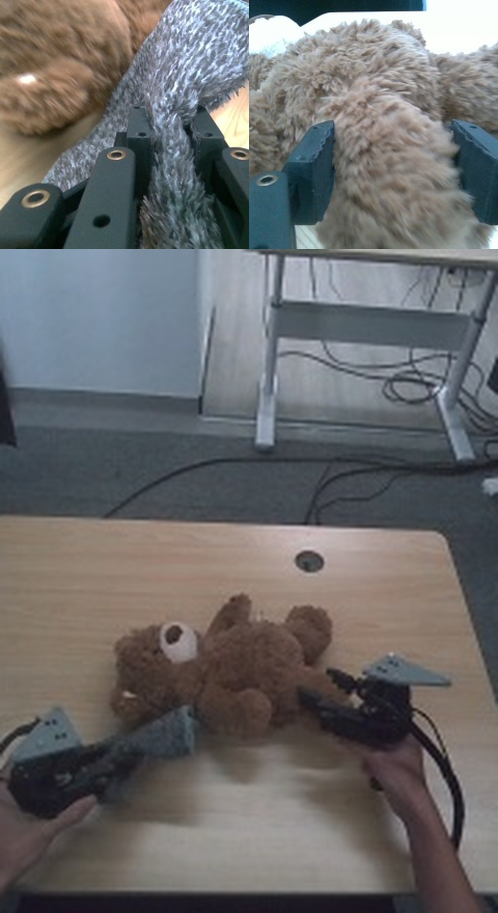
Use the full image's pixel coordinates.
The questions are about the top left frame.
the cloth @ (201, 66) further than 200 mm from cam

No.

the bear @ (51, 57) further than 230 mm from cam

No.

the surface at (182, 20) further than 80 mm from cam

Yes.

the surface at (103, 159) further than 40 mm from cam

Yes.

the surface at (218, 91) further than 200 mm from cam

No.

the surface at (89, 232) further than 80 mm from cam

No.

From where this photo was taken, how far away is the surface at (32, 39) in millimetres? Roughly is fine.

147 mm.

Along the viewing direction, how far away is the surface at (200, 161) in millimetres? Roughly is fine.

81 mm.

